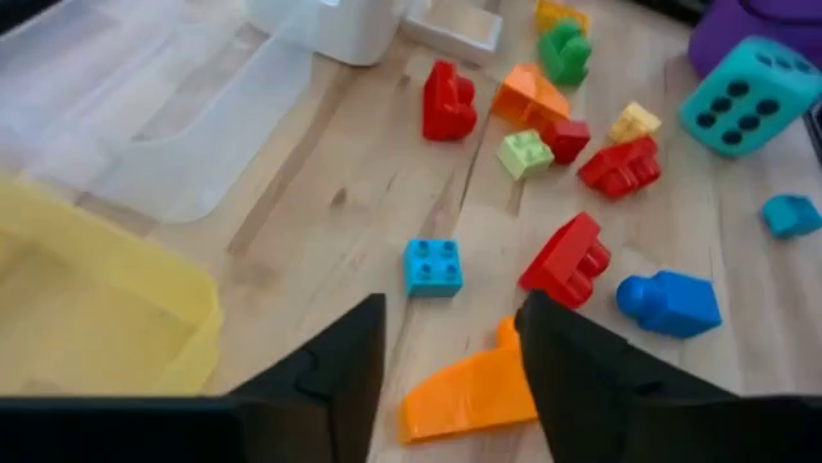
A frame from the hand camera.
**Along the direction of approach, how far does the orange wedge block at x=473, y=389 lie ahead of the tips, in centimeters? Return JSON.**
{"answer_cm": 7.6}

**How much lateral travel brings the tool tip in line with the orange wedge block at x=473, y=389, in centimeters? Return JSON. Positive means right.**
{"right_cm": 2.0}

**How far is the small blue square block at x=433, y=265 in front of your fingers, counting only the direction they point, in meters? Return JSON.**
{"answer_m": 0.140}

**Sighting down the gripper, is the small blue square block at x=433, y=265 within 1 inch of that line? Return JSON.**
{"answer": false}

